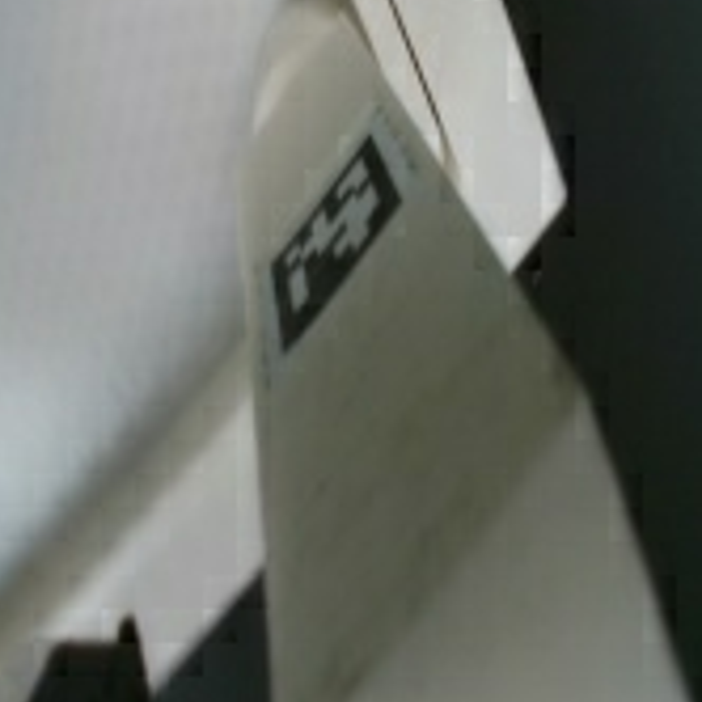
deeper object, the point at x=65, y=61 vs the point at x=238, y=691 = point at x=238, y=691
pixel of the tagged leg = x=386, y=374
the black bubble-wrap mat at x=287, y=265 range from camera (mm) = Not in this picture.
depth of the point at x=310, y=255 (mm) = 101
